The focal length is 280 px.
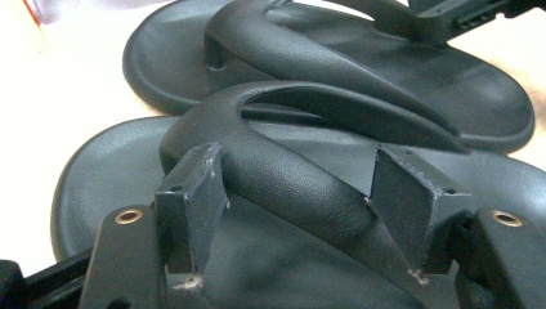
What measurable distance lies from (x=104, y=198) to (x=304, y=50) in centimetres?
13.2

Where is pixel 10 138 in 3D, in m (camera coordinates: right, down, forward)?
(-0.156, -0.010, 0.166)

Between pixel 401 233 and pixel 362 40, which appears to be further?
pixel 362 40

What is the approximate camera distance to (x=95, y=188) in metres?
0.142

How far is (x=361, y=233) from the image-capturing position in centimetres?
9.7

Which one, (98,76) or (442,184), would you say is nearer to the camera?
(442,184)

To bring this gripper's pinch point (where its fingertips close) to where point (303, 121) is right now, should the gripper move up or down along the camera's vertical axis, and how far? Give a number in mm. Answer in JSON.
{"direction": "up", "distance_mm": 28}

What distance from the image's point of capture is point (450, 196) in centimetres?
7.1

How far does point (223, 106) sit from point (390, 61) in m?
0.173

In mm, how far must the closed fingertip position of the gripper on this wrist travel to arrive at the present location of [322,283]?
50

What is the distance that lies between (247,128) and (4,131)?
158 millimetres

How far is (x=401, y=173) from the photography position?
0.086m

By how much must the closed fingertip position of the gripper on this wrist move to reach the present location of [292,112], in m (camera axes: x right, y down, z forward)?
(0.002, -0.033, 0.056)

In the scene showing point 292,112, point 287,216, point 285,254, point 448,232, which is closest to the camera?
point 448,232

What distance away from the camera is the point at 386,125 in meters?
0.168

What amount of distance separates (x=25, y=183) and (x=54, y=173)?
14 millimetres

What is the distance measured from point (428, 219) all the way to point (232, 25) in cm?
14.9

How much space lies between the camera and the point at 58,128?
0.570 feet

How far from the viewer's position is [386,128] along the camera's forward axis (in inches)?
6.62

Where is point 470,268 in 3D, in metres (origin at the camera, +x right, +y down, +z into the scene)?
(0.048, 0.027, 0.067)

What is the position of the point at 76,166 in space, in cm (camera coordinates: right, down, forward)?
(-10.5, 0.6, 14.8)

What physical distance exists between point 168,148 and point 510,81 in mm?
277

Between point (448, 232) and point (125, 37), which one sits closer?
point (448, 232)

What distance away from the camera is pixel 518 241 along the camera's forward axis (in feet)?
0.200

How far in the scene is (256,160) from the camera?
10.4 centimetres

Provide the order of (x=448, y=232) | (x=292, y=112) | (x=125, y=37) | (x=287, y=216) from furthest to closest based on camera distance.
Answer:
(x=125, y=37)
(x=292, y=112)
(x=287, y=216)
(x=448, y=232)

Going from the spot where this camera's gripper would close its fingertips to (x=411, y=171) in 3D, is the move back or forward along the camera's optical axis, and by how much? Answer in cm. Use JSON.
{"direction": "back", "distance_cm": 3.2}
